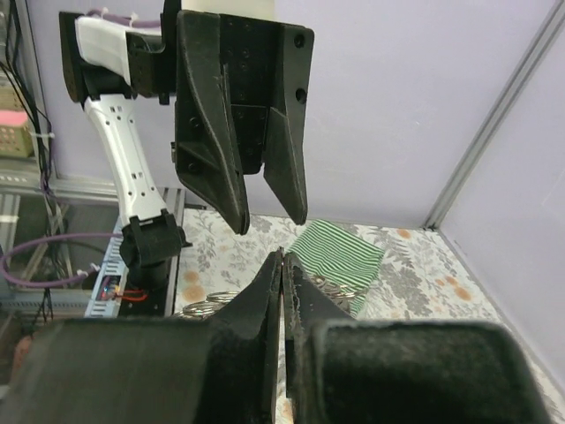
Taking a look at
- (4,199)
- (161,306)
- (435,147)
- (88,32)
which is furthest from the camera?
(435,147)

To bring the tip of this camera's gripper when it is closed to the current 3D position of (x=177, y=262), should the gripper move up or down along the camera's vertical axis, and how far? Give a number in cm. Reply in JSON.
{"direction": "down", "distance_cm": 7.0}

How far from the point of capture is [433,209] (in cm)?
102.5

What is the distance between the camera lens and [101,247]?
2.155ft

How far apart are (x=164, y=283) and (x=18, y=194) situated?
1.380 feet

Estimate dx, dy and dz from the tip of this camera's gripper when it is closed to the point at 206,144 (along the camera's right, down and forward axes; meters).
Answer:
(-0.049, -0.063, 0.066)

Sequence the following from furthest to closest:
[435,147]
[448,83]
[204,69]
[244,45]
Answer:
[435,147]
[448,83]
[244,45]
[204,69]

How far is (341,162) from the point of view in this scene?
2.873ft

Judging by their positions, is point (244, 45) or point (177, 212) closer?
point (244, 45)

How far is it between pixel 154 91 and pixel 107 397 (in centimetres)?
32.6

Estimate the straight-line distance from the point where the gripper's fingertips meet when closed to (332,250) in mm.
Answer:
652

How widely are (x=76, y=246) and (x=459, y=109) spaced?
2.947 feet

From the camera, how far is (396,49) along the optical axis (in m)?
0.725

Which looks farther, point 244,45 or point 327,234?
point 327,234

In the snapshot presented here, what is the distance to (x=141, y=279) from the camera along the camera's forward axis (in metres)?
0.565

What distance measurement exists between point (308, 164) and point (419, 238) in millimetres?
369

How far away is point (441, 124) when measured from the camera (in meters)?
0.856

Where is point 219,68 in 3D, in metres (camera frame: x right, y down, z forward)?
(-0.037, -0.082, 0.192)

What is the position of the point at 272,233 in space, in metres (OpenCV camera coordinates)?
(-0.031, 0.041, 0.804)

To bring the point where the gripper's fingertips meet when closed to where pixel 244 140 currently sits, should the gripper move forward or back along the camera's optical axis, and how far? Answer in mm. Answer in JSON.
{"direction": "forward", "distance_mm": 89}

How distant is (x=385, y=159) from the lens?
893 millimetres

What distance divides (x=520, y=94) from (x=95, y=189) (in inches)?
39.63

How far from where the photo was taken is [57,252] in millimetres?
626

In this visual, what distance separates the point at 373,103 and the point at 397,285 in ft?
1.365

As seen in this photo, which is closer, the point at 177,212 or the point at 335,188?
the point at 177,212

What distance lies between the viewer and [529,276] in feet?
2.455

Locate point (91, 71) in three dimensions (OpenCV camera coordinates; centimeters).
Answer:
(-27.4, -20.3, 48.3)
